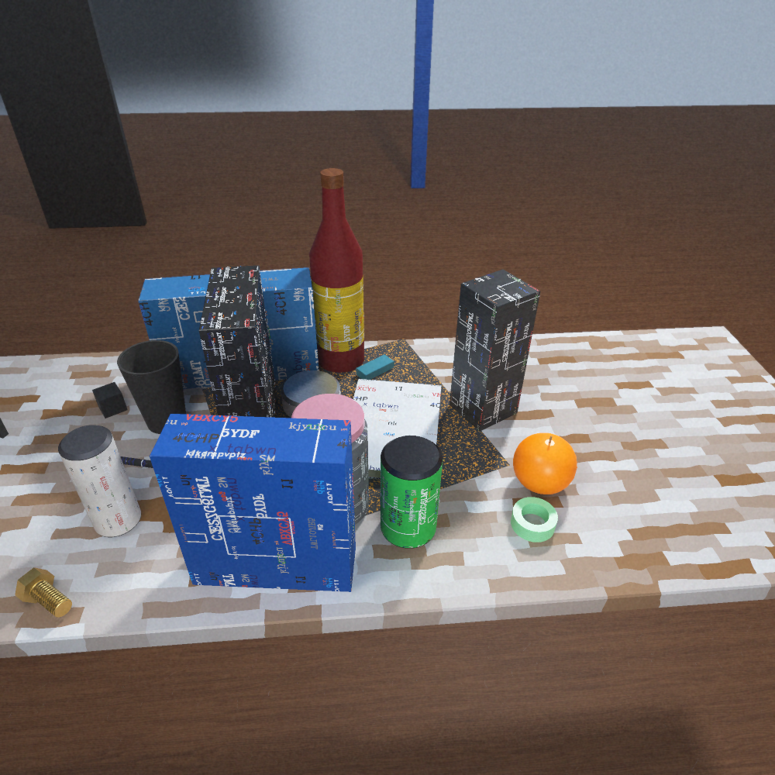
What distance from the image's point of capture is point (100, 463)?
2.061 feet

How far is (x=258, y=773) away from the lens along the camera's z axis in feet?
3.64

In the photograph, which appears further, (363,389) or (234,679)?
(234,679)

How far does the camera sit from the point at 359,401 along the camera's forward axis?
865mm

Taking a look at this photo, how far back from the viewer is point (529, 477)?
72.2 cm

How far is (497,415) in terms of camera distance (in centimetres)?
84.6

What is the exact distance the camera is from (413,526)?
0.66 metres

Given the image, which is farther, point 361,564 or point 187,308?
point 187,308

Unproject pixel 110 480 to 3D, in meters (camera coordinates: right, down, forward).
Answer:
(-0.298, 0.101, 0.648)

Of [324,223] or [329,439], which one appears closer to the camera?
[329,439]

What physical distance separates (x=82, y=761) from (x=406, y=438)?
98.9cm

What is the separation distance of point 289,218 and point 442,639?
2332mm

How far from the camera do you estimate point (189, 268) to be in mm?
2640

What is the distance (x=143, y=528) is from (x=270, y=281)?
36.8 cm

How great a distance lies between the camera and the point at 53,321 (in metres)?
2.30

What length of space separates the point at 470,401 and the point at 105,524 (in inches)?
18.90

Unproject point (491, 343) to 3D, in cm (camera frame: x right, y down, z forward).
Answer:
(13.0, -5.5, 75.0)
